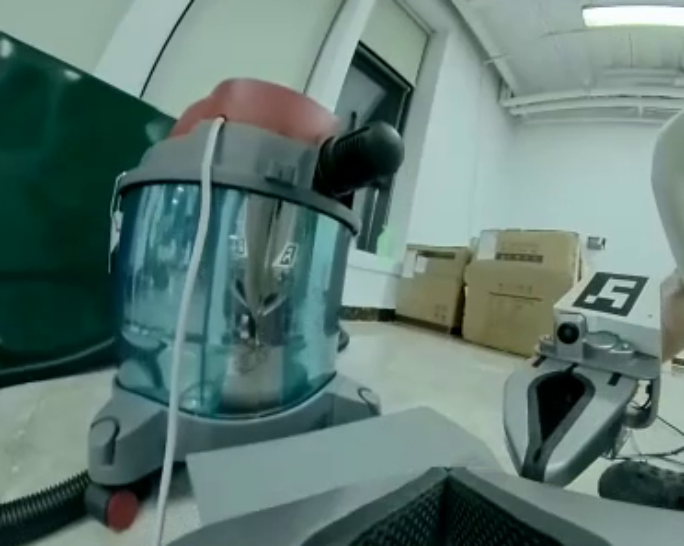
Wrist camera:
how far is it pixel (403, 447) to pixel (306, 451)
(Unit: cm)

Around 9.3cm.

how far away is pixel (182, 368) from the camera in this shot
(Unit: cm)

Around 26.7cm.

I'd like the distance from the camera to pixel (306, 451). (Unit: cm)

Around 21.5cm.

